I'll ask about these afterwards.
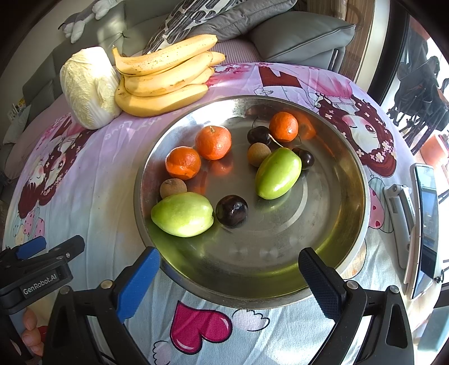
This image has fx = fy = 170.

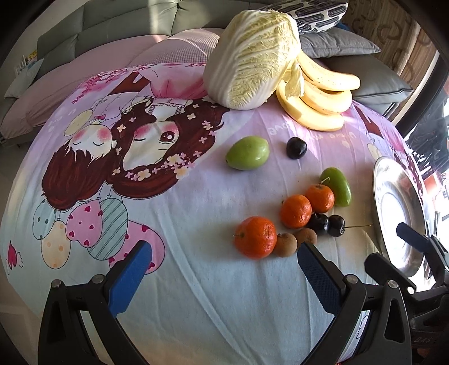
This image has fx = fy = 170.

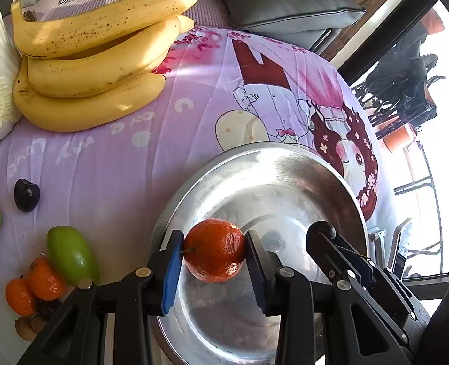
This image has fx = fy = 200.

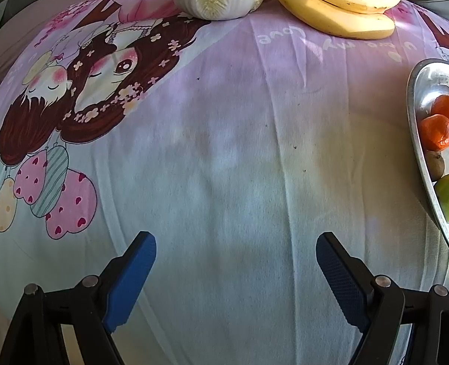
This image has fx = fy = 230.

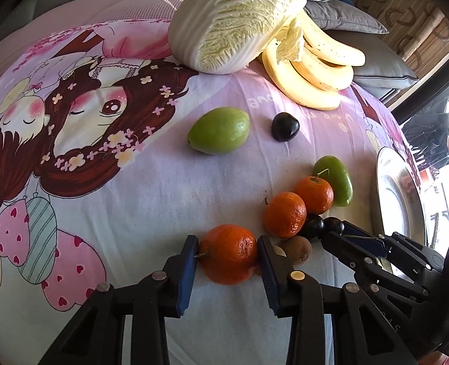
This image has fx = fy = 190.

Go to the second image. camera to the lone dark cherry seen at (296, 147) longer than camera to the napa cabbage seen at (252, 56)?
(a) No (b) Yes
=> (b)
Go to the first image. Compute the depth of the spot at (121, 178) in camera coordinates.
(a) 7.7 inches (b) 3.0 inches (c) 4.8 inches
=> (a)
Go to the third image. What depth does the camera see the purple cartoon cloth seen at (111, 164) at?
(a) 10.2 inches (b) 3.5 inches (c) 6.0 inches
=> (c)
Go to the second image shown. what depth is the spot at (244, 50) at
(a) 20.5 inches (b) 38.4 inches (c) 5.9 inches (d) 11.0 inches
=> (c)
